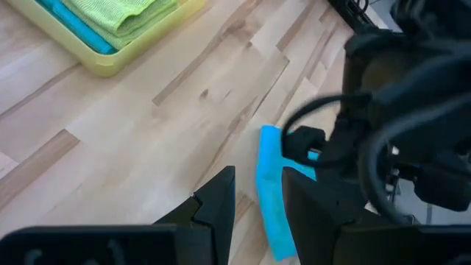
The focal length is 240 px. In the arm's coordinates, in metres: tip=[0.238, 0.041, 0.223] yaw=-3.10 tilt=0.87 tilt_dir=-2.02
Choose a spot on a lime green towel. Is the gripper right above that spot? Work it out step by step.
Lime green towel: at (120, 18)
Going straight down, the gripper lands at: (157, 211)
Gap right in the picture ≈ -0.083 m
Gap up in the picture ≈ 0.204 m
Picture right, in the arm's axes = (cos(yaw), sin(yaw)) = (cos(-3.10), sin(-3.10)) = (-0.999, -0.042)
Picture up, in the arm's axes = (-sin(yaw), cos(yaw)) = (0.042, -0.999)
Move = gap right × picture right + gap up × picture up = -0.083 × (-0.999, -0.042) + 0.204 × (0.042, -0.999) = (0.091, -0.200) m
Target = tip + move = (0.238, 0.041) + (0.091, -0.200) = (0.329, -0.159) m
Distance to move = √(0.091² + (-0.200)²) = 0.220 m
Lined up (within 0.02 m)? 0.220 ≥ 0.02, so no
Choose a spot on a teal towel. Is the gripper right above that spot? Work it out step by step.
Teal towel: at (72, 22)
Going straight down, the gripper lands at: (157, 211)
Gap right in the picture ≈ -0.129 m
Gap up in the picture ≈ 0.195 m
Picture right, in the arm's axes = (cos(yaw), sin(yaw)) = (cos(-3.10), sin(-3.10)) = (-0.999, -0.042)
Picture up, in the arm's axes = (-sin(yaw), cos(yaw)) = (0.042, -0.999)
Move = gap right × picture right + gap up × picture up = -0.129 × (-0.999, -0.042) + 0.195 × (0.042, -0.999) = (0.137, -0.189) m
Target = tip + move = (0.238, 0.041) + (0.137, -0.189) = (0.375, -0.148) m
Distance to move = √(0.137² + (-0.189)²) = 0.233 m
Lined up (within 0.02 m)? 0.233 ≥ 0.02, so no
